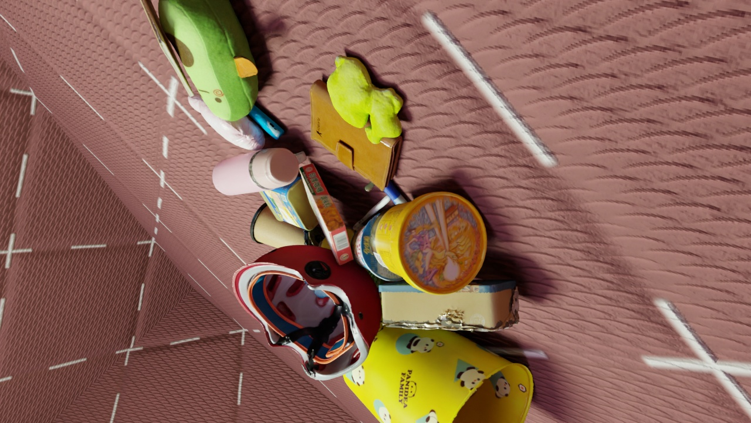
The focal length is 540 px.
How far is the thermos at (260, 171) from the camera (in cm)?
88.3
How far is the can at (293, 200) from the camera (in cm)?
95.1
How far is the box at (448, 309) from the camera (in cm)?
70.2
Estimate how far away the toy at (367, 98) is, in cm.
60.2
